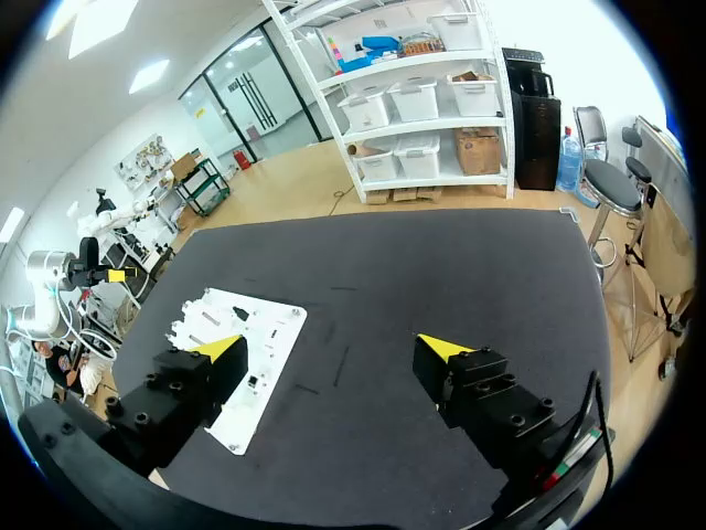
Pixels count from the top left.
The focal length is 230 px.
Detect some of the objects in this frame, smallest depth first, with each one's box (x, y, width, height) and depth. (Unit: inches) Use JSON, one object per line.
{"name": "white plastic board", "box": [168, 288, 139, 167], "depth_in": 13.8}
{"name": "white plastic storage bin", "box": [447, 75, 52, 42], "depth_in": 33.4}
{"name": "white plastic storage bin", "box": [388, 77, 51, 44], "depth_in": 39.7}
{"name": "white metal shelf", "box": [342, 108, 165, 36], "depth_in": 39.9}
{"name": "cardboard box", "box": [454, 127, 47, 49], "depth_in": 43.0}
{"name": "white plastic storage bin", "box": [338, 86, 51, 46], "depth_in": 45.2}
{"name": "white plastic storage bin", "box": [394, 131, 46, 48], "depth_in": 49.4}
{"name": "white metal shelf", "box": [362, 152, 145, 39], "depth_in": 51.9}
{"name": "cardboard box", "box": [417, 187, 25, 15], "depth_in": 55.4}
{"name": "white plastic storage bin", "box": [353, 137, 50, 45], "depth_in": 56.7}
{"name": "cardboard box", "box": [393, 188, 24, 14], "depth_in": 61.1}
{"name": "cardboard box", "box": [366, 190, 23, 14], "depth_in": 63.7}
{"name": "cardboard box", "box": [170, 153, 26, 29], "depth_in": 101.0}

